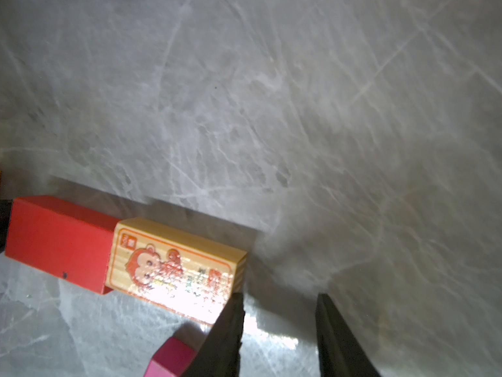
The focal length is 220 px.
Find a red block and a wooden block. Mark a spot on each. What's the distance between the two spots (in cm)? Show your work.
Red block: pixel (60, 235), depth ~ 10.5 cm
Wooden block: pixel (179, 270), depth ~ 9.6 cm
Offset across the image ~ 6.3 cm
Depth offset = 10.5 - 9.6 = 0.9 cm
Distance = sqrt(offset across the image**2 + depth offset**2) = sqrt(6.3**2 + 0.9**2) = 6.4 cm
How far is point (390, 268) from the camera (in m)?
0.096
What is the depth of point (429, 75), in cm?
9.3
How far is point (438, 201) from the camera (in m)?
0.093
